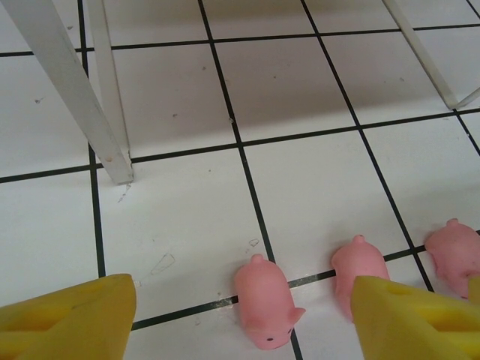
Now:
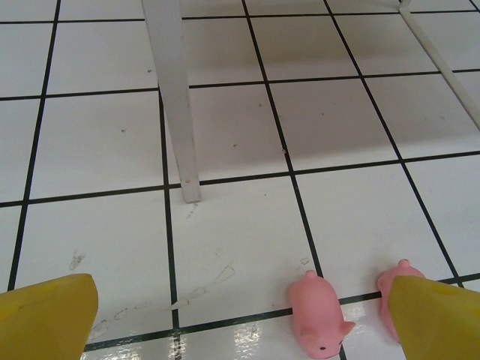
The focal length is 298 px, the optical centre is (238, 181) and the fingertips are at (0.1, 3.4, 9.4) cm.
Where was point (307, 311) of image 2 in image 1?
[252, 302]
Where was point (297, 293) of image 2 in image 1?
[242, 282]
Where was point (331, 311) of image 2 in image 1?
[280, 299]
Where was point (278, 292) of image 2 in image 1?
[225, 279]
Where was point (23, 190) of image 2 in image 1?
out of view
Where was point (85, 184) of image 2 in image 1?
out of view
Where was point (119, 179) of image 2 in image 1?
[33, 160]
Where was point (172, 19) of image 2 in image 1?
out of view
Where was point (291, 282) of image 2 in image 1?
[238, 267]
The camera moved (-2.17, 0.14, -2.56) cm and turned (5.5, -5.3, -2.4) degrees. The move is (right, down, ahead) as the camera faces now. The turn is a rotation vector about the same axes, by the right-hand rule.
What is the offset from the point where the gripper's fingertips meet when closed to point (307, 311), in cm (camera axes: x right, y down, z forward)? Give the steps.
Same point in image 1: (252, 302)
Lens distortion: small
Without the rotation = (252, 302) rotated by (-5.5, 5.3, 2.4) degrees = (275, 339)
Parallax in x = 275 - 307 = -32 px
Pixels from centre = 275 - 238 = 37 px
Depth = (focal length × move right - pixels from centre × move ahead) / parallax = (298 × (-2.17) - 37 × (-2.56)) / (-32) = (-646.66 - (-94.72)) / (-32) = -551.94 / (-32) = 17.2 cm
Right of the camera = (x - centre x) × depth / focal length = (307 - 238) × 17.2 / 298 = 4.0 cm
Down from the camera = (y - centre y) × depth / focal length = (311 - 181) × 17.2 / 298 = 7.5 cm
Offset = (right, down, depth) - fingertips = (4.0, 7.5, 17.2) - (0.1, 3.4, 9.4) = (3.9, 4.1, 7.8) cm
Between the fingers? no
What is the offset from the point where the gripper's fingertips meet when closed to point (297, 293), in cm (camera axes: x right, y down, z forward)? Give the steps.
Same point in image 1: (242, 282)
Lens distortion: small
Without the rotation = (242, 282) rotated by (-5.5, 5.3, 2.4) degrees = (265, 316)
Parallax in x = 265 - 297 = -32 px
Pixels from centre = 265 - 238 = 27 px
Depth = (focal length × move right - pixels from centre × move ahead) / parallax = (298 × (-2.17) - 27 × (-2.56)) / (-32) = (-646.66 - (-69.12)) / (-32) = -577.54 / (-32) = 18.0 cm
Right of the camera = (x - centre x) × depth / focal length = (297 - 238) × 18.0 / 298 = 3.6 cm
Down from the camera = (y - centre y) × depth / focal length = (293 - 181) × 18.0 / 298 = 6.8 cm
Offset = (right, down, depth) - fingertips = (3.6, 6.8, 18.0) - (0.1, 3.4, 9.4) = (3.5, 3.4, 8.6) cm
Between the fingers? no
